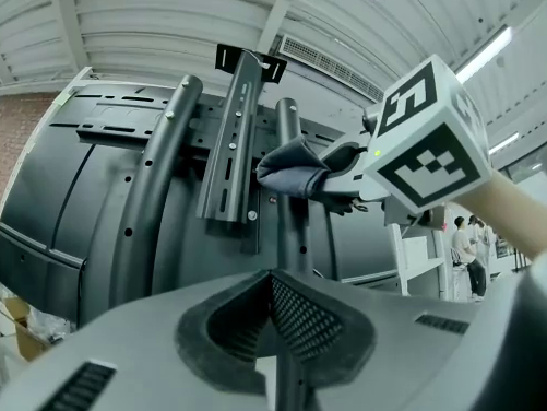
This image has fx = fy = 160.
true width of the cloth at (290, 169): 6.3 centimeters
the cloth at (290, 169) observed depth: 18.1 centimeters
